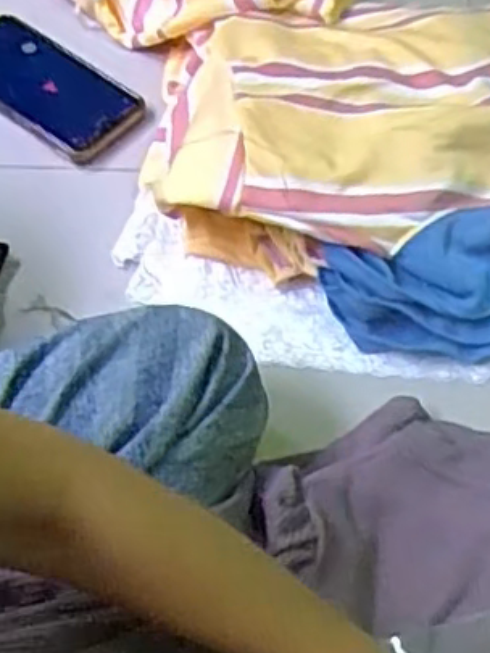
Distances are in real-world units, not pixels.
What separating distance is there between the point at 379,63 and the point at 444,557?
0.353 meters

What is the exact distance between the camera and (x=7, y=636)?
0.394 metres

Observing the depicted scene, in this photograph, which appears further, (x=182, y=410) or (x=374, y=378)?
(x=374, y=378)

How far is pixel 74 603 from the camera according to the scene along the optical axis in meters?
0.409

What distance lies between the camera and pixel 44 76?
0.760 meters

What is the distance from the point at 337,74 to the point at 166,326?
0.255m

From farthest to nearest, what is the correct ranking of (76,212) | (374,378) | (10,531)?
(76,212) → (374,378) → (10,531)

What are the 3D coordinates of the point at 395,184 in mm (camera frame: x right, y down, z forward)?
(99, -93, 604)

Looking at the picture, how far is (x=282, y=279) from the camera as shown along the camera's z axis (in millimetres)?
653

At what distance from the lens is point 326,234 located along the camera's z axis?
59.5cm

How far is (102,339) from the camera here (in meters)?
0.492

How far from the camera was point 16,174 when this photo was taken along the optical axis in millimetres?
717

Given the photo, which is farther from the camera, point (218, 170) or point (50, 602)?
point (218, 170)

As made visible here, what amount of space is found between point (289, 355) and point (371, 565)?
0.172 metres

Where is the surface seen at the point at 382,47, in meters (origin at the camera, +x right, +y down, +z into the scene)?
(0.102, -0.205, 0.678)

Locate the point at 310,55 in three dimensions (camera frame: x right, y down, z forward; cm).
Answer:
(4.8, -19.6, 67.1)

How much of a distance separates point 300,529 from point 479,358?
0.199m

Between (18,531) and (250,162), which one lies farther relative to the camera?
(250,162)

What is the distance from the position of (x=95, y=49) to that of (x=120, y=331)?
0.369 m

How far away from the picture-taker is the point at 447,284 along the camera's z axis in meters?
0.600

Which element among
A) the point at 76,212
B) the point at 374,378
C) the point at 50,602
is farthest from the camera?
the point at 76,212

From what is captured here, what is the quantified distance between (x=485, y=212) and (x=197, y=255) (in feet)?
0.667

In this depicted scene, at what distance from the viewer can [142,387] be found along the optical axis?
47.4cm
